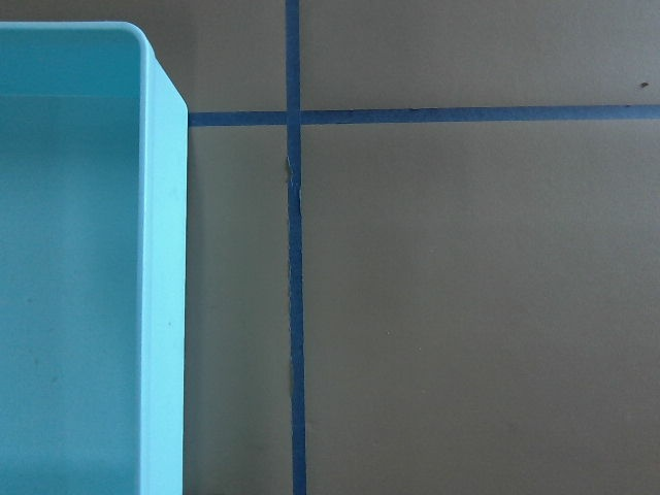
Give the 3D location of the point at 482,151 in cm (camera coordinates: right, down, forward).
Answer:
(11.2, -7.1, 35.5)

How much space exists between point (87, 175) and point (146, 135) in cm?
12.5

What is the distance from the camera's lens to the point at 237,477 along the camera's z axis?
0.358 m

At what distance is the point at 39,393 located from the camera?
1.157 ft

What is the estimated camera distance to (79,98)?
35.0 cm

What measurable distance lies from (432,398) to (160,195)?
24.0cm

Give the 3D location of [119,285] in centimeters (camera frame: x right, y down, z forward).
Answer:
(-15.7, 2.9, 35.2)

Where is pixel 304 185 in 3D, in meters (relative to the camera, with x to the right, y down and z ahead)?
(-0.020, -0.045, 0.356)

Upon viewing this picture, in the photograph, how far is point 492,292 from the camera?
1.170 ft

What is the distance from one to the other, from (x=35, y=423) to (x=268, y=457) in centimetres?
17.5

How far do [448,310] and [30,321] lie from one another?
310mm

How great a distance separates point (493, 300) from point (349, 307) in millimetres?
108

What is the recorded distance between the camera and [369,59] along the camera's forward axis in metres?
0.354

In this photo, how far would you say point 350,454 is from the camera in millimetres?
358

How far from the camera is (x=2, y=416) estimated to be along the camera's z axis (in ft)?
1.159

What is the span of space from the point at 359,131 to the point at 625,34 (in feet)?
0.695

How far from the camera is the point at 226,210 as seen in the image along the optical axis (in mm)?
355

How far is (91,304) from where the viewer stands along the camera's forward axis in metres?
0.352
